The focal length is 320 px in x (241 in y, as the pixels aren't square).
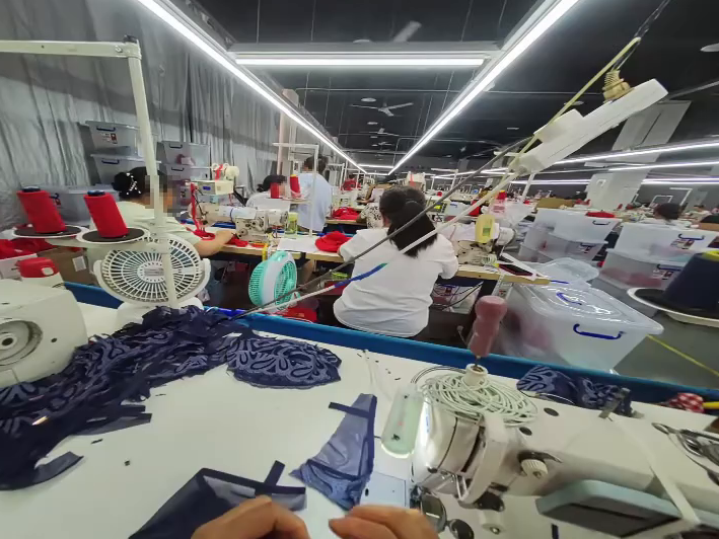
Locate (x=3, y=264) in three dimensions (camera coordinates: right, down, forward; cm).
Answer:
(-81.1, -1.8, 60.2)

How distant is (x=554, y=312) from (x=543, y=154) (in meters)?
1.33

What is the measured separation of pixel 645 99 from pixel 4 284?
3.117 feet

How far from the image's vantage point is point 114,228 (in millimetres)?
538

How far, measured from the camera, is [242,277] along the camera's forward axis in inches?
91.20

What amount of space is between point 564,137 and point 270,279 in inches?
37.53

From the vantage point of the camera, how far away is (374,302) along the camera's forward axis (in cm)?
122.2

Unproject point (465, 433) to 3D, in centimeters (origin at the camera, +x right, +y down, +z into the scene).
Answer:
(8.5, 17.9, 27.3)

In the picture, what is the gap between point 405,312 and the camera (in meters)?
1.22

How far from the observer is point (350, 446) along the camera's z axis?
43.9 cm

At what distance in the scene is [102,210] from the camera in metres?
0.51

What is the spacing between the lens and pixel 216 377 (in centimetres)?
52.8

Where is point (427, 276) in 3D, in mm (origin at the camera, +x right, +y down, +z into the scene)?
(237, 37, 1225)

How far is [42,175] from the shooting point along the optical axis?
2.20 meters

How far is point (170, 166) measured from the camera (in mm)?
3426

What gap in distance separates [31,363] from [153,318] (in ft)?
0.77

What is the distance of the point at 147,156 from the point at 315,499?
2.293 feet
